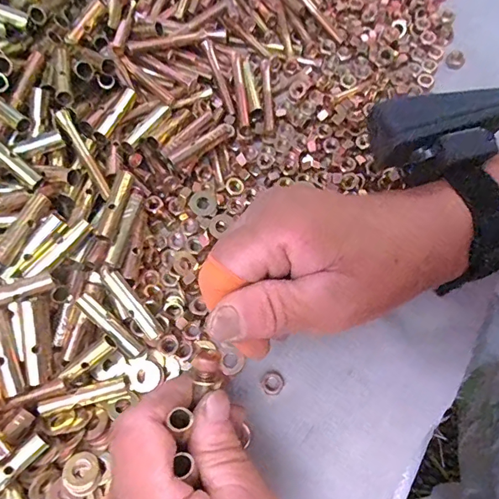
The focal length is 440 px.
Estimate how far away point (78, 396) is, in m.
0.228
